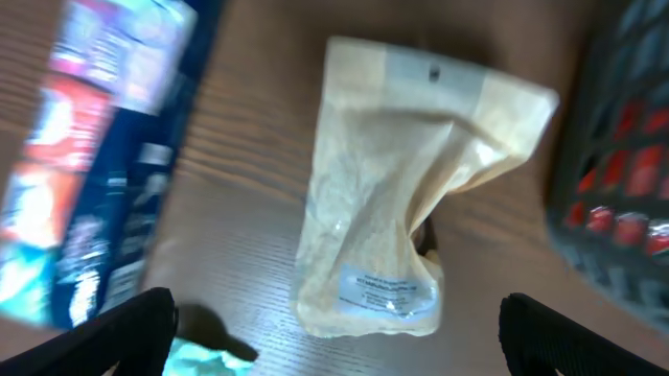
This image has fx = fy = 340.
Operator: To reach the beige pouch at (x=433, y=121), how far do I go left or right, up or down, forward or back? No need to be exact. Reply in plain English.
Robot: Move 0.07 metres to the right, 0.01 metres up and 0.16 metres forward.
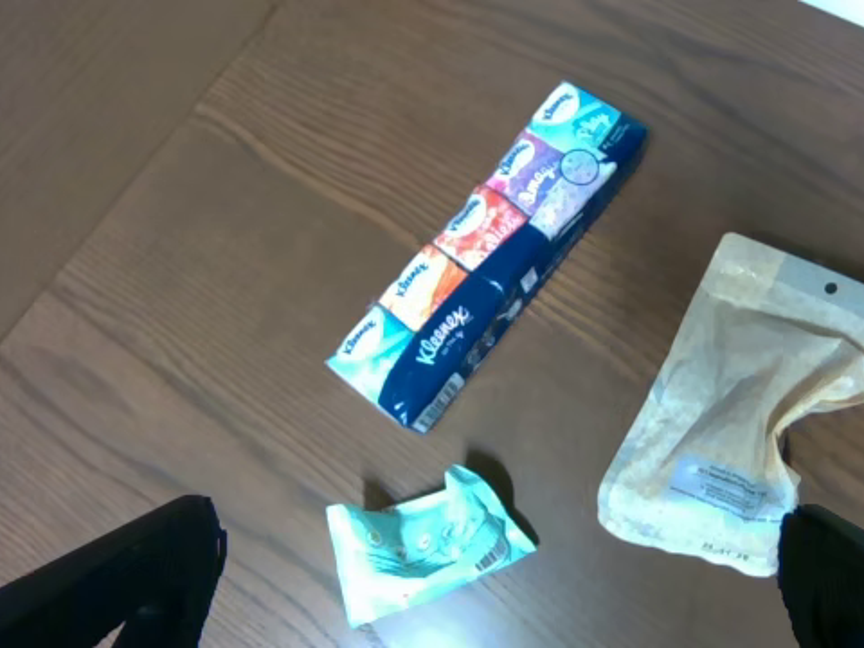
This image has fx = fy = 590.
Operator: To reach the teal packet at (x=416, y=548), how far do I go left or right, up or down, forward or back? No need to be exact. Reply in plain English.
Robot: Move 0.05 metres to the left, 0.22 metres down and 0.21 metres forward.
